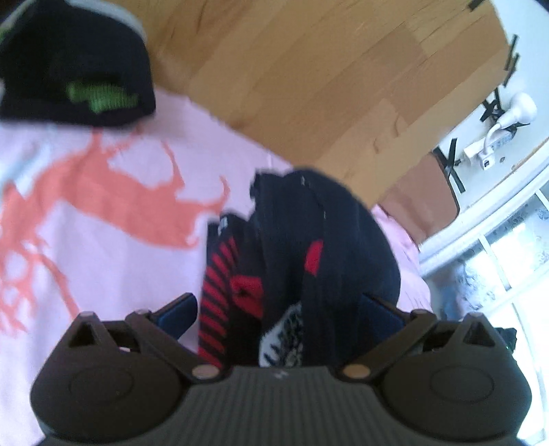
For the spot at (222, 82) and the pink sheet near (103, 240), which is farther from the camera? the spot at (222, 82)
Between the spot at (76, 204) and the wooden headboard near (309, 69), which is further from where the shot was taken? the wooden headboard near (309, 69)
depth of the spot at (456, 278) approx. 26.2 in
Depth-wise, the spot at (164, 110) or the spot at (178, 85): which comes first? the spot at (164, 110)
